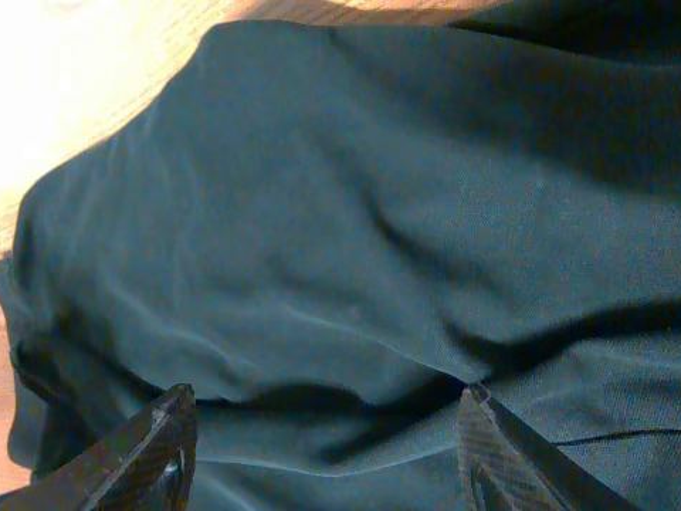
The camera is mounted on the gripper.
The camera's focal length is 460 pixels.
Prompt: To center the dark fabric located at [399, 213] on the gripper's axis, what sideways and vertical motion is required? Report lengths in mm. Answer in a sentence.
Response: In its own frame, the gripper should go toward the dark fabric located at [399, 213] by 29 mm to the right and 6 mm up.

Prompt: how far forward along the gripper's axis is the dark fabric located at [399, 213] relative to the finger tips
Report lengths in mm. Answer in a sentence.
Response: Projected onto the approach axis, the distance from the fingertips to the dark fabric located at [399, 213] comes to 112 mm.

